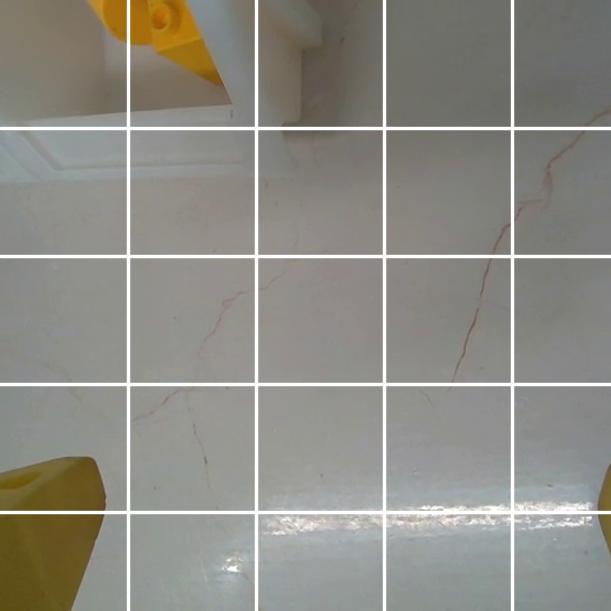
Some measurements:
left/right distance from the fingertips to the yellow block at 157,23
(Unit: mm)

left by 67

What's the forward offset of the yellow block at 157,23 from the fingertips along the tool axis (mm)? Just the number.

125

